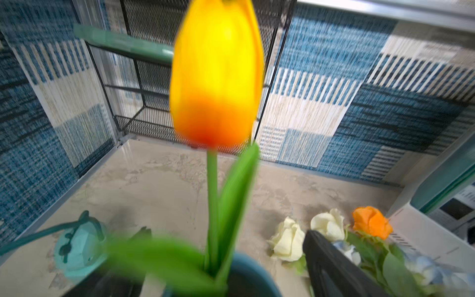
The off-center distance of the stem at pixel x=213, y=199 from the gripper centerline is 0.8 centimetres to the left.
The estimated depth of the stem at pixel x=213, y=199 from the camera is 7.7 centimetres.
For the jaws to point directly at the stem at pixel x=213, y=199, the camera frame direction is up.
